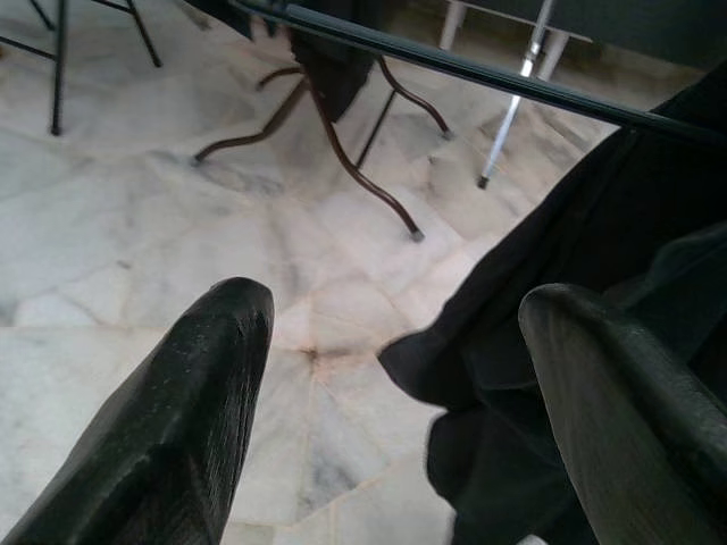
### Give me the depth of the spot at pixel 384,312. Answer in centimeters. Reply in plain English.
From the lens, the spot at pixel 384,312 is about 96.0 cm away.

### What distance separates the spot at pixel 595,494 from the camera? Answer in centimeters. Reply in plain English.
The camera's distance to the spot at pixel 595,494 comes out to 7.4 cm.

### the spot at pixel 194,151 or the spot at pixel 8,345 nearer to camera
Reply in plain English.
Comparing the spot at pixel 194,151 with the spot at pixel 8,345, the nearer to the camera is the spot at pixel 8,345.

